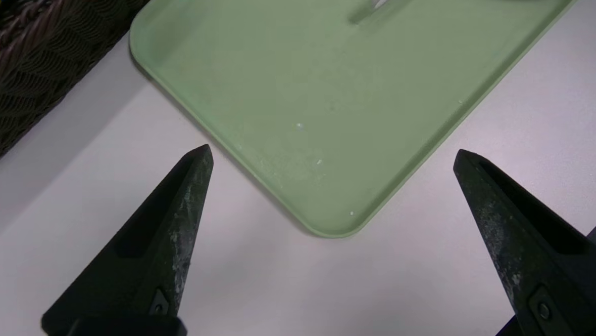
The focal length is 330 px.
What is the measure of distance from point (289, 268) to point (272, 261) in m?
0.016

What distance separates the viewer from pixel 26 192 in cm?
29.7

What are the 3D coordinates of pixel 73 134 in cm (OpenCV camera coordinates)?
(-20.3, -3.0, 29.9)

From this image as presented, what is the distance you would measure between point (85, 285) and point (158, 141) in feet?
0.796

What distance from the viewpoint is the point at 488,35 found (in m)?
0.277

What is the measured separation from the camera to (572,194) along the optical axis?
0.263m

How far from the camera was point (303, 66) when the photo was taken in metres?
0.287

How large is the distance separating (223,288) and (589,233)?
31.1 centimetres

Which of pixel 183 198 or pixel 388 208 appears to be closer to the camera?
pixel 183 198

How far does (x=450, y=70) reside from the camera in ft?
0.910

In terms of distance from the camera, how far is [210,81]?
29.1cm

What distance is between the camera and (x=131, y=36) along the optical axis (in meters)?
0.290

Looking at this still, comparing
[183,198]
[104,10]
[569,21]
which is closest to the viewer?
[183,198]

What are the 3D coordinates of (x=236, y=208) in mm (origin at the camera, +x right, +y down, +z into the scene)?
(-53, 35, 283)

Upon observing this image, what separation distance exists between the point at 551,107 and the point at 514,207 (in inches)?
9.85

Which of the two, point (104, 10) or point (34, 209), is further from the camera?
point (34, 209)

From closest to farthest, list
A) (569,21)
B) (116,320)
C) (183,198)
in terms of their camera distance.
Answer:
1. (116,320)
2. (183,198)
3. (569,21)

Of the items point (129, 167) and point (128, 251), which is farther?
point (129, 167)

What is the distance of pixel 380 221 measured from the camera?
10.74 inches

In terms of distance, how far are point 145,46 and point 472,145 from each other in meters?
0.301

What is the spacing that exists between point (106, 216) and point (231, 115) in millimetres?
142

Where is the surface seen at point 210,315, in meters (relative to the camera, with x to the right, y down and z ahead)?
(-0.074, 0.124, 0.277)

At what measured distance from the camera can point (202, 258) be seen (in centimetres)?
28.1
